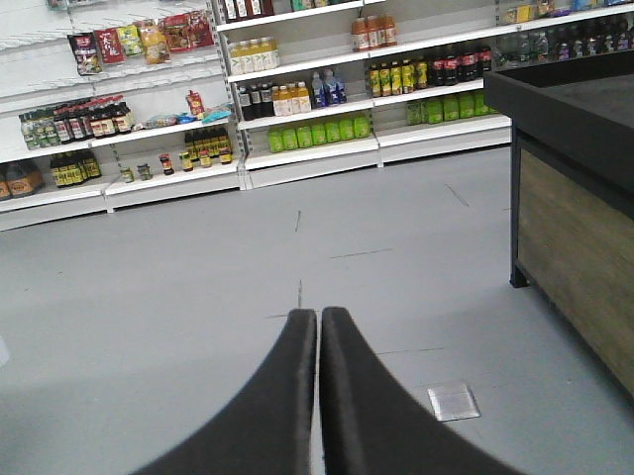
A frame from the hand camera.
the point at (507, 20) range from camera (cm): 313
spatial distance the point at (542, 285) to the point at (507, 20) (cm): 225
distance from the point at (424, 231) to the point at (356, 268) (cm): 43
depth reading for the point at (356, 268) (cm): 206
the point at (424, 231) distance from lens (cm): 228
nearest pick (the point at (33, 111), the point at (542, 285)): point at (542, 285)
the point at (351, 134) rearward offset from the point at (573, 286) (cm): 206
